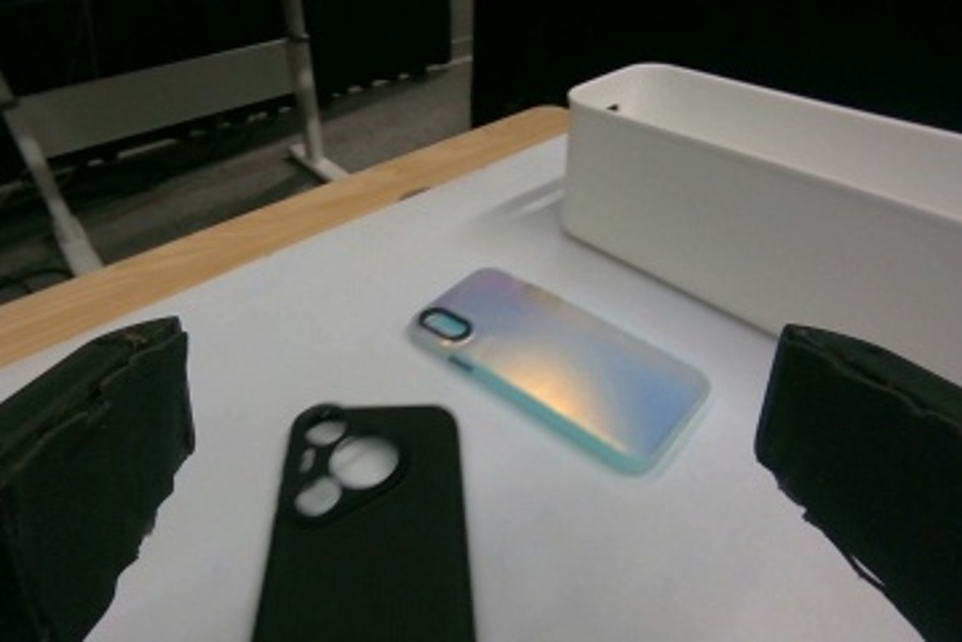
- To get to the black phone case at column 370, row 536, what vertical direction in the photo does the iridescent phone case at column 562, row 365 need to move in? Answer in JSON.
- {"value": "down"}
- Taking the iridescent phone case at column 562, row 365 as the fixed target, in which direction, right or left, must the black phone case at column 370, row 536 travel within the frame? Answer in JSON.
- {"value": "right"}
